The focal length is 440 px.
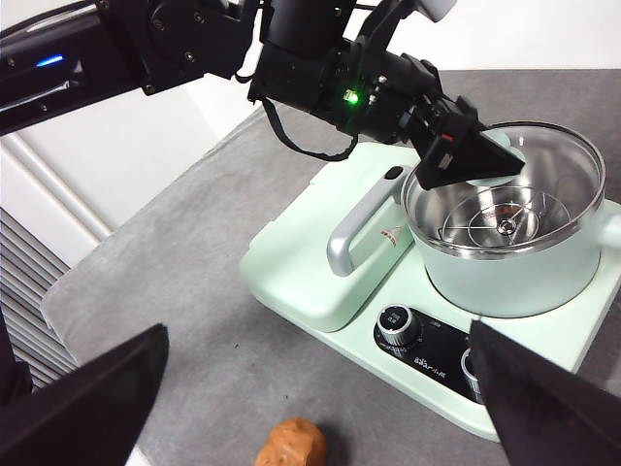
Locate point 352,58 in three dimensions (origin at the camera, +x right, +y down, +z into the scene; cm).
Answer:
(2.3, -11.7, 29.8)

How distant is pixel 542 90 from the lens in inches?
26.21

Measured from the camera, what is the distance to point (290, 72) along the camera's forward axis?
11.60 inches

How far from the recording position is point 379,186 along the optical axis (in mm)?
453

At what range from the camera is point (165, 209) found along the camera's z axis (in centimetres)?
87.5

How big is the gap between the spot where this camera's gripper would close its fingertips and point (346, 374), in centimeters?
36.0

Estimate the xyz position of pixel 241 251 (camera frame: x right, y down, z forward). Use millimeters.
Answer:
(-120, 32, 682)

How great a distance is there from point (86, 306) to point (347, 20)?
670 mm

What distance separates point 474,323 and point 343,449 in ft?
1.111

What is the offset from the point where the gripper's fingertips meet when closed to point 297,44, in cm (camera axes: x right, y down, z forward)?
(-1.4, -15.0, 15.9)

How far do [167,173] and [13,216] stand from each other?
1.609 feet

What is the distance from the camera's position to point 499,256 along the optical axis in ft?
1.066

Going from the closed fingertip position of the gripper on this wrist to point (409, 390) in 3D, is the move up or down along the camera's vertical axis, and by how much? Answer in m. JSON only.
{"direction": "down", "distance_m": 0.106}

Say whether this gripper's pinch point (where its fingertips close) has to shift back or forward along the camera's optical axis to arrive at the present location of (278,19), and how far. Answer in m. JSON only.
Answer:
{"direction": "forward", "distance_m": 0.152}

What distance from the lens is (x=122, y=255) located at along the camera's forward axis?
0.813 m

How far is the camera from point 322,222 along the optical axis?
0.509 metres

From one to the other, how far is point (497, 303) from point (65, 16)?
36.9 centimetres

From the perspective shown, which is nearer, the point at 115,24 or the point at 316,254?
the point at 115,24

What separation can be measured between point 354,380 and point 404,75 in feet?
0.991

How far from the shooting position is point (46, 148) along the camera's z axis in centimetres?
131.5

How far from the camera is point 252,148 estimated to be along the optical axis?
35.98 inches

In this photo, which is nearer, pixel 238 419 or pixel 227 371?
pixel 238 419

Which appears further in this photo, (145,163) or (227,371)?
(145,163)

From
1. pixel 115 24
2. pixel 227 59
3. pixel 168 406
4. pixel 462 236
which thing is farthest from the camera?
pixel 168 406

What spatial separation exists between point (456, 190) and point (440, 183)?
7.1 centimetres

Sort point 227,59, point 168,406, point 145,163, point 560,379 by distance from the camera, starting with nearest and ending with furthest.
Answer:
point 560,379
point 227,59
point 168,406
point 145,163

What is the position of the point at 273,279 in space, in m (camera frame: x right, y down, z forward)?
(-0.049, 0.052, 0.477)
